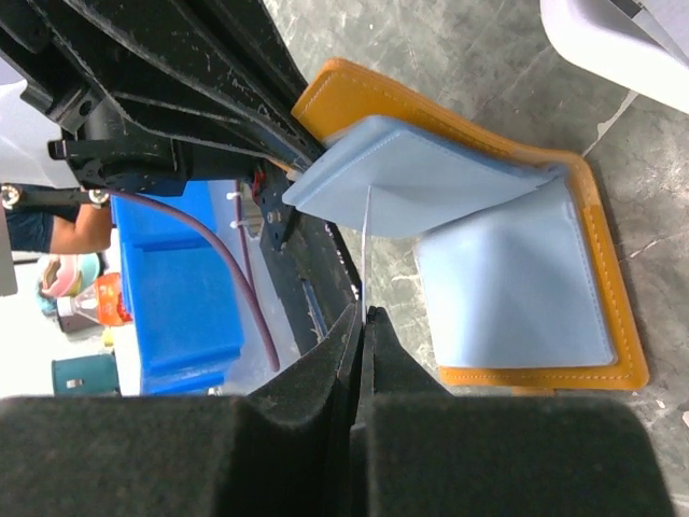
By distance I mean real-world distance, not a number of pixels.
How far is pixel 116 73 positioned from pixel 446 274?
14.2 centimetres

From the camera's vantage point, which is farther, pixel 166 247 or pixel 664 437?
pixel 166 247

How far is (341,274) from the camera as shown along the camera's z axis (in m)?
0.322

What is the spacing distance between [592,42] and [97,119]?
1.097 ft

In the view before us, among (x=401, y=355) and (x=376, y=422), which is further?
(x=401, y=355)

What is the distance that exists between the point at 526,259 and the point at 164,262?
495 millimetres

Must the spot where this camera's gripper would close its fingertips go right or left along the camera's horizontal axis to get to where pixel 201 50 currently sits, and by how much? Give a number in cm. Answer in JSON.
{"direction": "left", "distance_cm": 4.6}

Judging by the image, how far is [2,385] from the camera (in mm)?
2688

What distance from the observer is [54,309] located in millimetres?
2961

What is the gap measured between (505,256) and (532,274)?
1.3cm

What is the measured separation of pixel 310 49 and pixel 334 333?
27.0cm

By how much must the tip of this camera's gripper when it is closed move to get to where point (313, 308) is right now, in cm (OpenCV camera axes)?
(-3.0, 2.0, 21.2)

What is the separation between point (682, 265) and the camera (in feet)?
0.409

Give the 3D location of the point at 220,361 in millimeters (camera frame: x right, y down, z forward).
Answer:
(-146, 122, 567)

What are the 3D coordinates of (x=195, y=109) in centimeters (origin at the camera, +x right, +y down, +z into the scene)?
(-4.9, -5.0, 15.9)

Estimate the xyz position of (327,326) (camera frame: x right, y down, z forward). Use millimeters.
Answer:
(-12, 51, 351)

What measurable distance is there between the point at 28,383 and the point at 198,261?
274.7 centimetres

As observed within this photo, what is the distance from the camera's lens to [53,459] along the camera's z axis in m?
0.032

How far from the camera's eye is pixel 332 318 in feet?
1.130

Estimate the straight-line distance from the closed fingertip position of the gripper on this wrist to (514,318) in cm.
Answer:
6.0

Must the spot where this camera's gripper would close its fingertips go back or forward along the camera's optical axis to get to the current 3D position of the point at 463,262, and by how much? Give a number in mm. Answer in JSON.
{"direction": "forward", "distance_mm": 41}

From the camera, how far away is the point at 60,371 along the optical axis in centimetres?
242.9

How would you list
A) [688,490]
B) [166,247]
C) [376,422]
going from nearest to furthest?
1. [376,422]
2. [688,490]
3. [166,247]

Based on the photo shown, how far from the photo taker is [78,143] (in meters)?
0.336

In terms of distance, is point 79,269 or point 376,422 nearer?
point 376,422

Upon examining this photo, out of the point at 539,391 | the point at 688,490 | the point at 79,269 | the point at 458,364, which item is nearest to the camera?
the point at 688,490

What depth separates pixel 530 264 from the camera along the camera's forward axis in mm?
161
